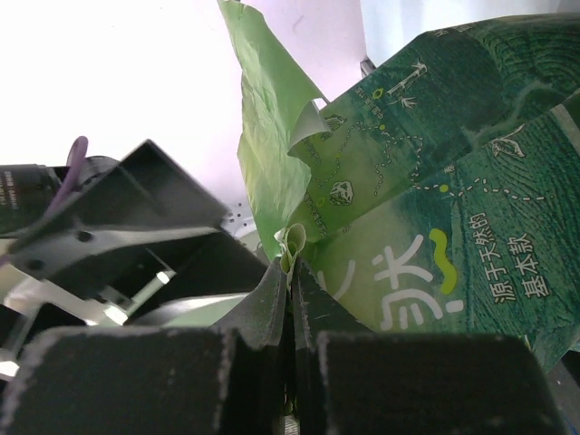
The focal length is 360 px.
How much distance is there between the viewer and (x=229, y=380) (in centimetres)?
3.4

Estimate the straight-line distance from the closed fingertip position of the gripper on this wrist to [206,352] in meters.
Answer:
0.117

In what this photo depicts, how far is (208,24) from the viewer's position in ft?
2.188

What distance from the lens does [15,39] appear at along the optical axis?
0.633 metres

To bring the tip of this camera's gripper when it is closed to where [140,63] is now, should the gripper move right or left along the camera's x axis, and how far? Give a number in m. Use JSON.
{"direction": "left", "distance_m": 0.303}

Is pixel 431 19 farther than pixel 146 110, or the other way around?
pixel 146 110

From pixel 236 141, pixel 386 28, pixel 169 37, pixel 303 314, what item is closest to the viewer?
pixel 303 314

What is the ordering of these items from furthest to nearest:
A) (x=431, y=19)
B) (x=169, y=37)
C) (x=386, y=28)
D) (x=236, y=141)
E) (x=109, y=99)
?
(x=236, y=141), (x=109, y=99), (x=169, y=37), (x=386, y=28), (x=431, y=19)

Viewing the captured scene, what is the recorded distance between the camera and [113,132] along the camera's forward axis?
791 millimetres

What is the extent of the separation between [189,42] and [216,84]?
0.097 meters

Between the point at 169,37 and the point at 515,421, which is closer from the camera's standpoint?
the point at 515,421

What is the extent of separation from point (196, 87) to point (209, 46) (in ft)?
0.298

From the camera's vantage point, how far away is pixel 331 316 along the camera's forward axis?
0.081m

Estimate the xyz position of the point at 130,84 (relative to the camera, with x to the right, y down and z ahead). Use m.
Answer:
(-0.337, -0.278, 0.722)

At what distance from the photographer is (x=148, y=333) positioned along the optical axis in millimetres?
34

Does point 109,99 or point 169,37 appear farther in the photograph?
point 109,99

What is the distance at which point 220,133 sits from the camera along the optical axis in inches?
32.99

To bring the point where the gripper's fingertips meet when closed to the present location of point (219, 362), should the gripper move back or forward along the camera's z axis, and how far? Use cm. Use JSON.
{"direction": "back", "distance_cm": 11.7}

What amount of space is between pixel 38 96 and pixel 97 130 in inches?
4.71

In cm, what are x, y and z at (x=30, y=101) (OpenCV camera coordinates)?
(-53.7, -24.0, 71.3)

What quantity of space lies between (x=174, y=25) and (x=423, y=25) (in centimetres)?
47.2

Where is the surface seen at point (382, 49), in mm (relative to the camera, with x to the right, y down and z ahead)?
(152, -291, 601)

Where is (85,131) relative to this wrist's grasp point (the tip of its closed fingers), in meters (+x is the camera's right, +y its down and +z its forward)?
(-0.461, -0.212, 0.628)

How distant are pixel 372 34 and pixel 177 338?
0.715 meters

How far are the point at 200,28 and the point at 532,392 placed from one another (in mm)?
771

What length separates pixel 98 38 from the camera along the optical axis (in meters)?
0.654

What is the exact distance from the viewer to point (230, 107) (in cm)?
79.5
